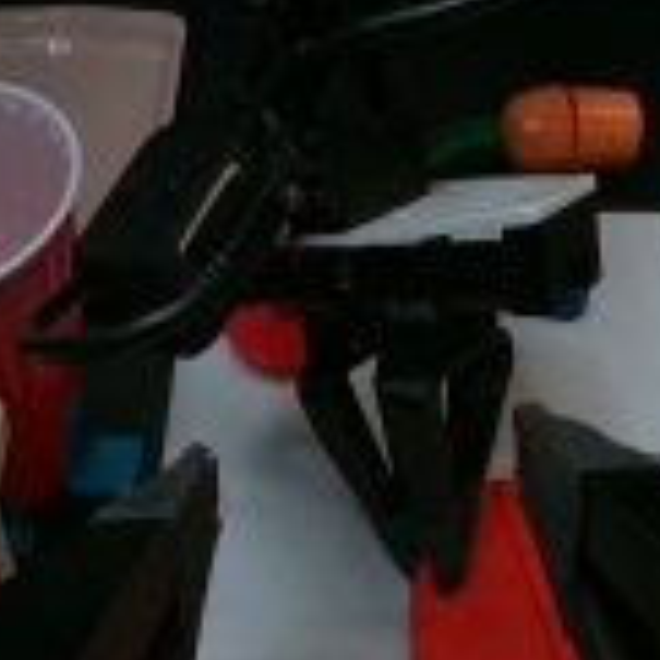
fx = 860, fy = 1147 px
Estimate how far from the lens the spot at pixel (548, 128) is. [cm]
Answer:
Approximately 49 centimetres
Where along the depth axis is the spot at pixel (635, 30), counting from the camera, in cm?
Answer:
Approximately 61 centimetres
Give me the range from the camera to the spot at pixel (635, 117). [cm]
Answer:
Approximately 50 centimetres
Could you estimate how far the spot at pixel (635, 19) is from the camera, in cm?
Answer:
Approximately 62 centimetres
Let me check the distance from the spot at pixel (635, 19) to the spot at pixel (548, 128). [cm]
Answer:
Approximately 18 centimetres
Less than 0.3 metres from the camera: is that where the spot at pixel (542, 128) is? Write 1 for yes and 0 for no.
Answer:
0
